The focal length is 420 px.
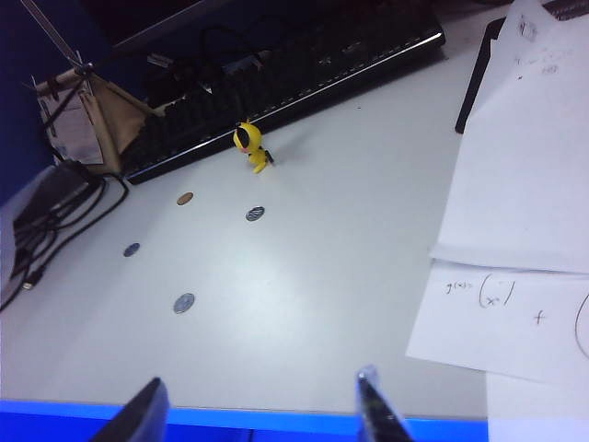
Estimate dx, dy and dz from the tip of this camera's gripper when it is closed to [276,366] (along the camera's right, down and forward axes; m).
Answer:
(-0.005, 0.052, 0.159)

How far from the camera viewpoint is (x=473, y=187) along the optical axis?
11.44 inches

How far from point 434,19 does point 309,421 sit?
1.321 ft

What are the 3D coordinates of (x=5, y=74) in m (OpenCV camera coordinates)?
(-0.460, -0.228, 0.654)

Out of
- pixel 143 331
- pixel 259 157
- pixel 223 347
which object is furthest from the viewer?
pixel 259 157

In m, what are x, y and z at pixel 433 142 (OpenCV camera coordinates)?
(0.112, -0.065, 0.350)

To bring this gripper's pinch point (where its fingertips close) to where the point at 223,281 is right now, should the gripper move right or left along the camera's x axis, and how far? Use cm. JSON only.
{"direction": "left", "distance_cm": 5.3}

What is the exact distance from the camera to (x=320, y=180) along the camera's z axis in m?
0.385

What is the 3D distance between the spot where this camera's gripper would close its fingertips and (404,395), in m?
0.137

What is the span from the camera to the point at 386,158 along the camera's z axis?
363mm

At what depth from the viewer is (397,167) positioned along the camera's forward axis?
0.347 metres

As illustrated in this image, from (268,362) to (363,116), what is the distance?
10.92 inches

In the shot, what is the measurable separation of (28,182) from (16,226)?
0.322 feet

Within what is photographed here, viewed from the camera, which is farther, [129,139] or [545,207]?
[129,139]

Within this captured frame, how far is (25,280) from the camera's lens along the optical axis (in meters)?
0.496

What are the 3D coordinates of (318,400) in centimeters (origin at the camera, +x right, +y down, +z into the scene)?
(1.0, 9.7, 22.6)

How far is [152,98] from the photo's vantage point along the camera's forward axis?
0.701 m

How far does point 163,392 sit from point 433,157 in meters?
0.291

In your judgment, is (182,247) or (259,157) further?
(259,157)

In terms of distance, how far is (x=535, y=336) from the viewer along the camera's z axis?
0.658 ft

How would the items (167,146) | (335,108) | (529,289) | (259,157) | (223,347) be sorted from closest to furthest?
(529,289) → (223,347) → (259,157) → (335,108) → (167,146)

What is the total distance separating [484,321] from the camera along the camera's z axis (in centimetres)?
21.7

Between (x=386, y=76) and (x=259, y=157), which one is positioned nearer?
(x=259, y=157)

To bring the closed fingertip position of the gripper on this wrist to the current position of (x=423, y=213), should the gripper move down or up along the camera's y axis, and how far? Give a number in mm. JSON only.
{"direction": "up", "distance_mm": 42}

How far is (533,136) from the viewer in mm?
301

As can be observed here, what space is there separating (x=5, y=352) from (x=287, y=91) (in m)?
0.395

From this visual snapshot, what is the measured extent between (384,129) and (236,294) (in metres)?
0.209
